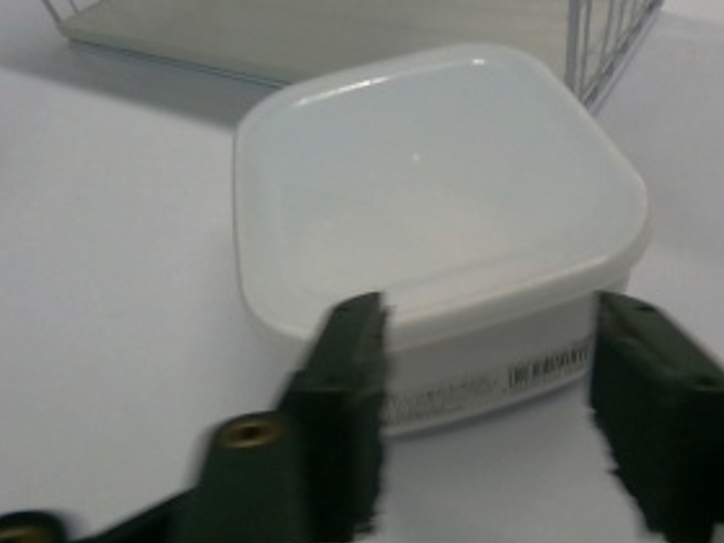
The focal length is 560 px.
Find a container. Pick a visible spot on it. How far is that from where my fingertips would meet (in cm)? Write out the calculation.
Where the fingertips would meet: at (485, 337), depth ≈ 11.2 cm
Container: at (440, 190), depth ≈ 16.3 cm
Ahead = object depth - fingertip depth = 16.3 - 11.2 = 5.1 cm
Right of the fingertips ≈ -0.9 cm
Down from the fingertips ≈ -4.0 cm
Total distance = sqrt(ahead^2 + right^2 + down^2) = sqrt(5.1^2 + (-0.9)^2 + (-4.0)^2) = 6.5 cm
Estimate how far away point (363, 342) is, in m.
0.086
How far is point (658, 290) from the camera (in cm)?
21.0
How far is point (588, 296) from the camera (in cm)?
14.5
